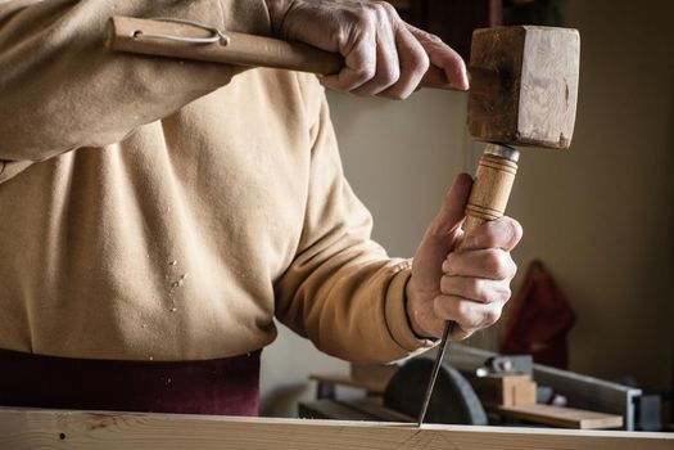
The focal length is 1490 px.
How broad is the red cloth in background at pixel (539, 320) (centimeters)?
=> 13.3 centimeters
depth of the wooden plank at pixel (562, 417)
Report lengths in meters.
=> 1.996 meters
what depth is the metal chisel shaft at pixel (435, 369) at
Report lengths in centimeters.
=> 129.5 centimeters
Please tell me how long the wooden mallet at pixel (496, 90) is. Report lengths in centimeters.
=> 39.6 centimeters
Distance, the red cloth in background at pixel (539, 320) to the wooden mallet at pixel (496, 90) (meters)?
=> 1.746 meters
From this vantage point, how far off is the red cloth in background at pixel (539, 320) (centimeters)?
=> 296.0 centimeters
